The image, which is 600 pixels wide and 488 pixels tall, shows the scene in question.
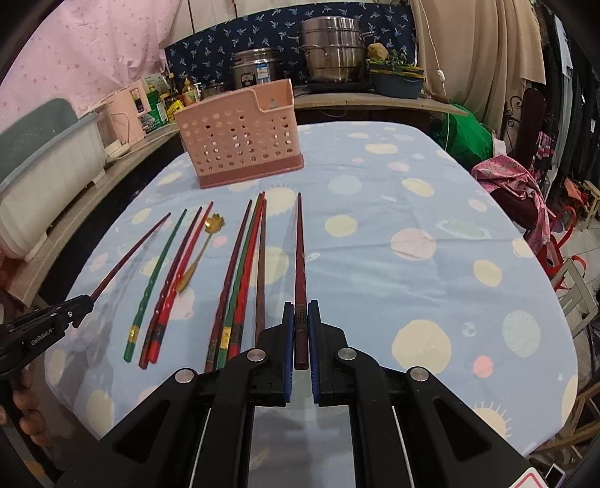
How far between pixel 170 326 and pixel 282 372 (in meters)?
0.173

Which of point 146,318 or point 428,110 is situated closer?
point 146,318

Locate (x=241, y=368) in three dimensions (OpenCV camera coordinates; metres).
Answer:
(-0.018, 0.035, 0.062)

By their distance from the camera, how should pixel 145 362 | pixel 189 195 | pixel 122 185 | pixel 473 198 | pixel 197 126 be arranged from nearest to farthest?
pixel 145 362
pixel 473 198
pixel 197 126
pixel 189 195
pixel 122 185

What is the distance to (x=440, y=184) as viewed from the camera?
11.19 inches

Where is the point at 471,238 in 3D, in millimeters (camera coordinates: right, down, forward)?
(187, -15, 207)

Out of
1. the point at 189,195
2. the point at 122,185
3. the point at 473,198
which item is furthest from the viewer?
the point at 122,185

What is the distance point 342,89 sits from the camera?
780 millimetres

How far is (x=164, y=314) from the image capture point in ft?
0.635

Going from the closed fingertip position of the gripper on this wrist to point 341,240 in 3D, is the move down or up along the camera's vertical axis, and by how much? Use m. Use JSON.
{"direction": "up", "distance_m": 0.049}

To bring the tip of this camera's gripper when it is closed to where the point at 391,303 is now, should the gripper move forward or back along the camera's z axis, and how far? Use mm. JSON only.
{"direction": "forward", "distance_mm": 46}

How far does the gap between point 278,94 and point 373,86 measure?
0.711 m

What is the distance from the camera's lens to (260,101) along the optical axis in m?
0.320

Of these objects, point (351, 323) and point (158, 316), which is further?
point (158, 316)

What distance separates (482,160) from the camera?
2.449 ft

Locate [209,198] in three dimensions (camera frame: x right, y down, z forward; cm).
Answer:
(-14.5, -8.4, 33.7)

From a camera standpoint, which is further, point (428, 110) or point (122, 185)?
point (428, 110)

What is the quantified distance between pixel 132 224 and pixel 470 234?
51.0cm

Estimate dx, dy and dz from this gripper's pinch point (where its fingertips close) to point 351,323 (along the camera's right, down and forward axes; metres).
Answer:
(0.037, 0.018, 0.040)

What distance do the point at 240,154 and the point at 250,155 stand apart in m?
0.017

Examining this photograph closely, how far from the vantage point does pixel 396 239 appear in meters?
0.221

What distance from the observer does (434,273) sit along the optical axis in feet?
0.613

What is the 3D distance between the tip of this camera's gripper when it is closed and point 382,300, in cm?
8.1

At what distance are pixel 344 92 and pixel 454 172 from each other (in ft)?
2.386

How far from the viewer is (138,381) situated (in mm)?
146

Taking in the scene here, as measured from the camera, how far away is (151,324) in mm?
185

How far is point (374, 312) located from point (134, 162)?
61.5 centimetres
